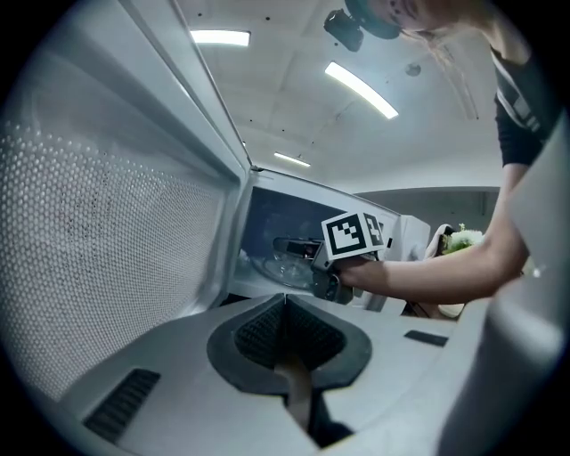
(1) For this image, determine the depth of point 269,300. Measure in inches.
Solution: 3.7 inches
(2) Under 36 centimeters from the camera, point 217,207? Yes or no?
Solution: yes
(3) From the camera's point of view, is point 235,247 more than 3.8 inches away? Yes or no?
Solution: yes
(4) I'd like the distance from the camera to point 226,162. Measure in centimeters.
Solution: 11.6 centimeters
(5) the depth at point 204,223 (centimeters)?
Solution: 13.0 centimeters
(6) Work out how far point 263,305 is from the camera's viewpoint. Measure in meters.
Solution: 0.084 meters
